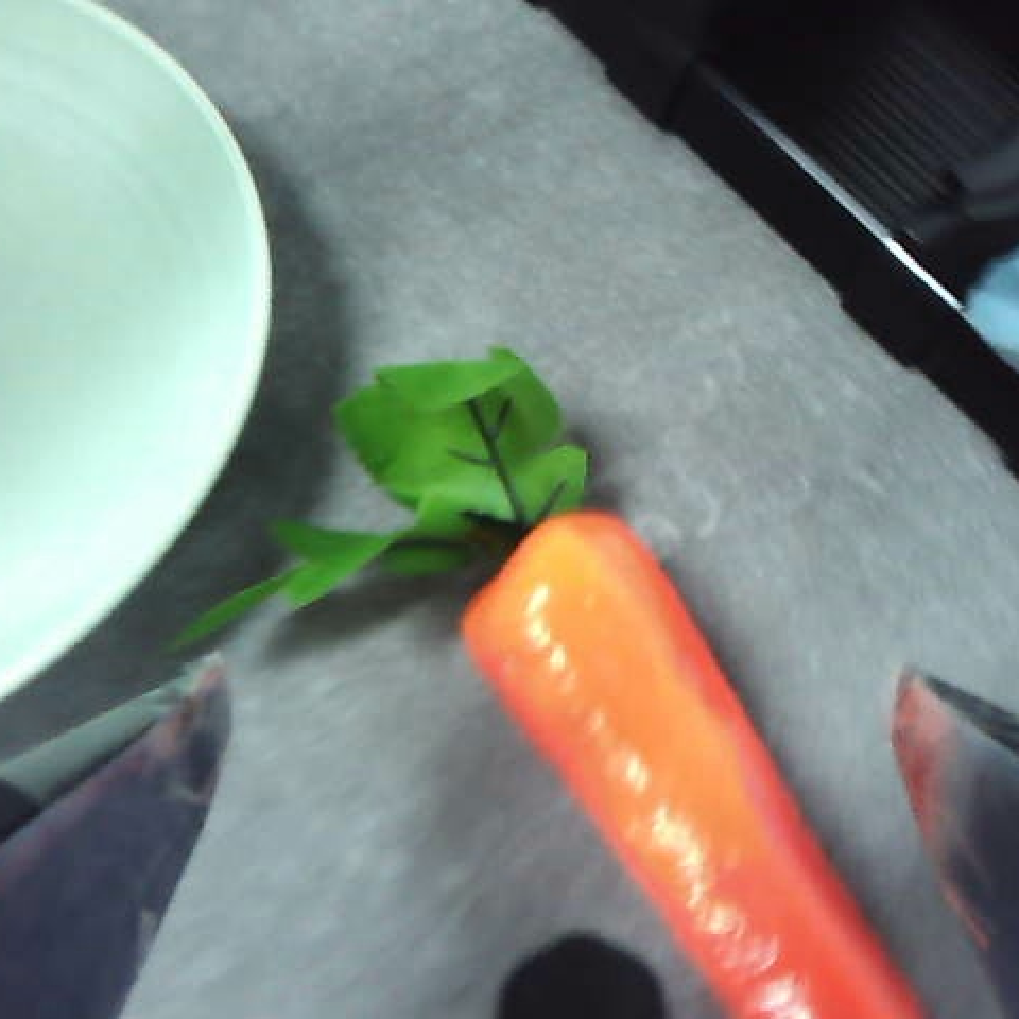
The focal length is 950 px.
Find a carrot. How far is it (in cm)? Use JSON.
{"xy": [595, 657], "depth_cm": 17.0}
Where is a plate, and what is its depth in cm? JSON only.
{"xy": [75, 266], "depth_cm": 22.8}
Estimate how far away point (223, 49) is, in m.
0.264
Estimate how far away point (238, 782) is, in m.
0.188
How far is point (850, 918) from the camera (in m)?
0.169
